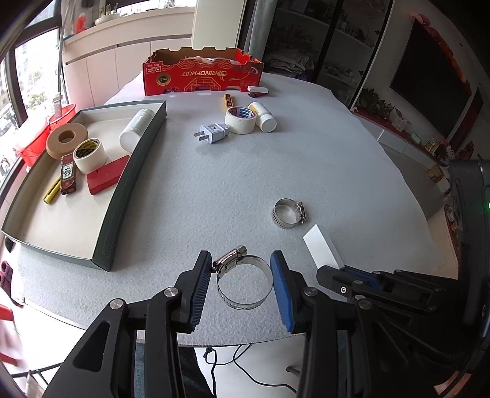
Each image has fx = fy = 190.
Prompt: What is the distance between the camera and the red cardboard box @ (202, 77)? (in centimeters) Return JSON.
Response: {"answer_cm": 36.0}

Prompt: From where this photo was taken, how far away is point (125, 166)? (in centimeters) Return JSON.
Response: {"answer_cm": 17.4}

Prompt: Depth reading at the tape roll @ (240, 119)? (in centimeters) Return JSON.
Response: {"answer_cm": 27.4}

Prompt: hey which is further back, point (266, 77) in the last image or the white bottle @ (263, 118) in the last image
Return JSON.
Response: {"answer": "point (266, 77) in the last image"}

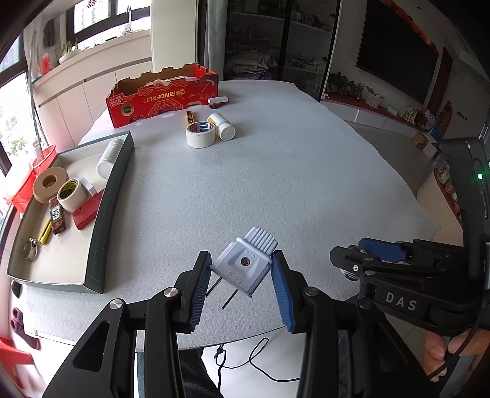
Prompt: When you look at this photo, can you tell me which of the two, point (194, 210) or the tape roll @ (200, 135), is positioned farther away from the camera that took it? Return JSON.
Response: {"answer": "tape roll @ (200, 135)"}

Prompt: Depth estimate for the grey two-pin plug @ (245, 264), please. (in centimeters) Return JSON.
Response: {"answer_cm": 11.1}

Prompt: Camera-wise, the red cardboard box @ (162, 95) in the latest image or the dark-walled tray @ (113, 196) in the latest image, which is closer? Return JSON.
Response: {"answer": "dark-walled tray"}

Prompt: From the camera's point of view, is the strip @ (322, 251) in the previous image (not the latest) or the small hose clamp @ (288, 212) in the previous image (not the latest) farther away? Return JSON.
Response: {"answer": "small hose clamp"}

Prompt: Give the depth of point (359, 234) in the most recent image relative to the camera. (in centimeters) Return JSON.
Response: {"answer_cm": 22.2}

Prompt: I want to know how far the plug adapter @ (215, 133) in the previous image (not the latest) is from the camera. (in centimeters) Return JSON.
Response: {"answer_cm": 26.0}

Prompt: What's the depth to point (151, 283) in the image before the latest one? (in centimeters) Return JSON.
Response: {"answer_cm": 14.9}

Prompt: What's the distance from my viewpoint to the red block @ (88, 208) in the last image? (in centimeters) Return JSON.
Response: {"answer_cm": 20.1}

